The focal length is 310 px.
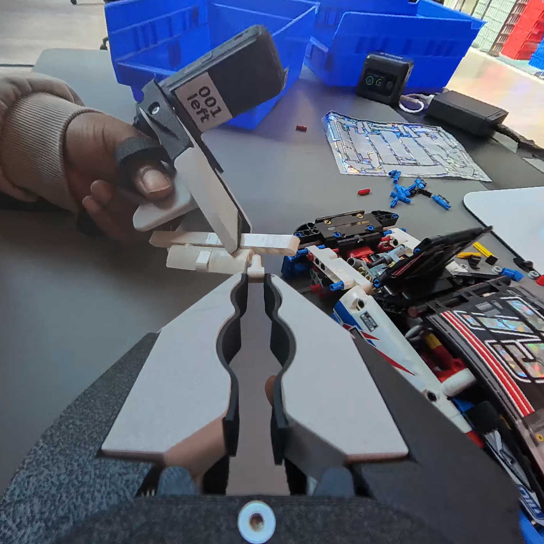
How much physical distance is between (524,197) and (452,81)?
3718 millimetres

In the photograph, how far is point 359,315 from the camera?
0.636ft

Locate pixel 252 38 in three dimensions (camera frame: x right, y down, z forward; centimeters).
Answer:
(-1.4, -15.7, 23.4)

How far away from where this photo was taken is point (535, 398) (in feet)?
0.45

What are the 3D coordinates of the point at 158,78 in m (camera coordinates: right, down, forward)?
(-0.148, -0.242, 0.426)

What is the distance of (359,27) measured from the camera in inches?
22.06

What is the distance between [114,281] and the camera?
24.2 centimetres

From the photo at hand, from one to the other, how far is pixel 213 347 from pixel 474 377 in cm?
12.6

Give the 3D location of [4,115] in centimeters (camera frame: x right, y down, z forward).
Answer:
(-18.4, -10.4, 21.9)

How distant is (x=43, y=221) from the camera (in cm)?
27.9

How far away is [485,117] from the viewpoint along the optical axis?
1.686 feet

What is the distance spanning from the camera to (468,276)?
0.21 metres

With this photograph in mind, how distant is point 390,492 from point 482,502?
16 millimetres

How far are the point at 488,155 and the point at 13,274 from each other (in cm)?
59.4

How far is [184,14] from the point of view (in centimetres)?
55.7

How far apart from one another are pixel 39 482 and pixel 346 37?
680mm

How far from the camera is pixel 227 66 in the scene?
0.24 m
